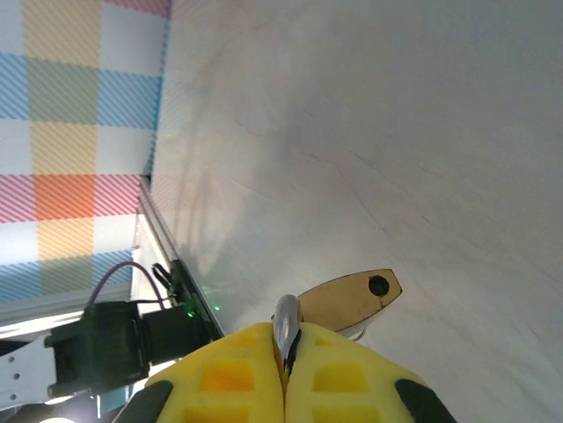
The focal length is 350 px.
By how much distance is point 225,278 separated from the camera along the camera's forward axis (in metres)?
0.369

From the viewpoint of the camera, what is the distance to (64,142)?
1.729ft

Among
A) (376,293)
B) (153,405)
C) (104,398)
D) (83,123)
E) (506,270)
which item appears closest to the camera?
(153,405)

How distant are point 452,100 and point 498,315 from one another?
0.329 ft

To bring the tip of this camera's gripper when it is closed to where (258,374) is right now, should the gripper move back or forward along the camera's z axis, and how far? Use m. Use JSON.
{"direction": "back", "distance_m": 0.026}

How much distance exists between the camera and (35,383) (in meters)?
0.327

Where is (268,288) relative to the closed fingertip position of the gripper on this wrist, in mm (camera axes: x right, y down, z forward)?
(-9, 31, 209)

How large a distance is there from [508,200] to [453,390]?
0.320 feet

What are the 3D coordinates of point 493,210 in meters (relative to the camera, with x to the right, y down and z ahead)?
(0.095, -0.001, 0.150)

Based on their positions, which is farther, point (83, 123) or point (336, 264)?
point (83, 123)

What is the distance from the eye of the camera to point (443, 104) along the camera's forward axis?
16.6cm

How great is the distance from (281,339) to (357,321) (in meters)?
0.045

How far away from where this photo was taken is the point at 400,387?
0.200 feet

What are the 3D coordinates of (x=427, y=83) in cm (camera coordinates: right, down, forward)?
(7.5, -6.4, 17.1)

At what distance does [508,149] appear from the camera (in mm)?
144

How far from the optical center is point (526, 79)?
0.137 m

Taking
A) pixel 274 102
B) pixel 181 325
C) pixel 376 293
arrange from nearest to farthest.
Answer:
pixel 376 293, pixel 274 102, pixel 181 325

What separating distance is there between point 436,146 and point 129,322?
332 mm

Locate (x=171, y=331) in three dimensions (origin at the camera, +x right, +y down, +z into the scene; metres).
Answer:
(-0.118, 0.134, 0.387)

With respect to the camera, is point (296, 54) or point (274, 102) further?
point (274, 102)

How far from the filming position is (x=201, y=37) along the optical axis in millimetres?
381

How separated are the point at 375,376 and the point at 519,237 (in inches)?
4.56

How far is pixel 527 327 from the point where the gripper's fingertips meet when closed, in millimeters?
115

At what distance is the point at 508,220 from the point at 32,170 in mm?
611

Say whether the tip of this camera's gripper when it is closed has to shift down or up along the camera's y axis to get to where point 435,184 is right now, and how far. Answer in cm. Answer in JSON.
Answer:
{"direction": "up", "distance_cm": 4.9}

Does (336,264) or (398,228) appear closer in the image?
(398,228)

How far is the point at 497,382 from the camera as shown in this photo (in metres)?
0.153
